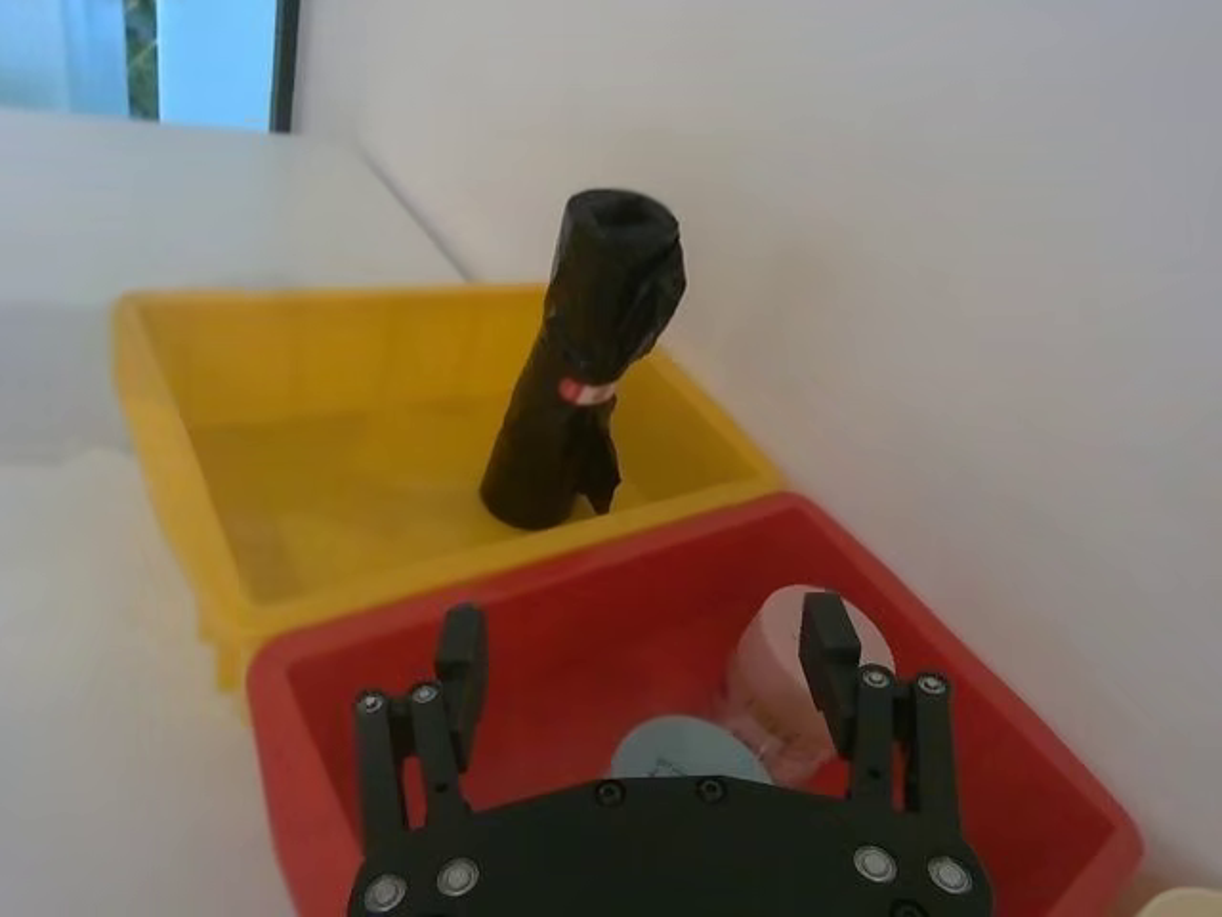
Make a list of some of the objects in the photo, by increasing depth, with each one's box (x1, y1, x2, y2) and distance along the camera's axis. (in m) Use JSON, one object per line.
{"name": "light blue round lid", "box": [609, 716, 771, 783], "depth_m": 0.199}
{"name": "pink cup", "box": [716, 585, 894, 785], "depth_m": 0.245}
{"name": "black plastic bag roll", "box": [479, 189, 685, 529], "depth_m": 0.267}
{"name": "red plastic bin", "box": [248, 495, 1142, 917], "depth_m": 0.297}
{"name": "yellow plastic bin", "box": [113, 287, 781, 690], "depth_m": 0.352}

